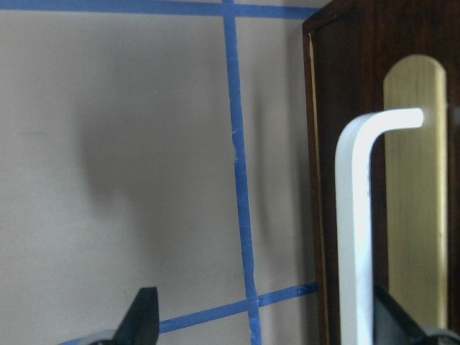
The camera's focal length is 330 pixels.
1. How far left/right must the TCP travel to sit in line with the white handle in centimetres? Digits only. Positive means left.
-4
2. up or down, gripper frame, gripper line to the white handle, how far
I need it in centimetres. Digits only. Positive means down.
-7
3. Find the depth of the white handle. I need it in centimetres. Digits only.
14
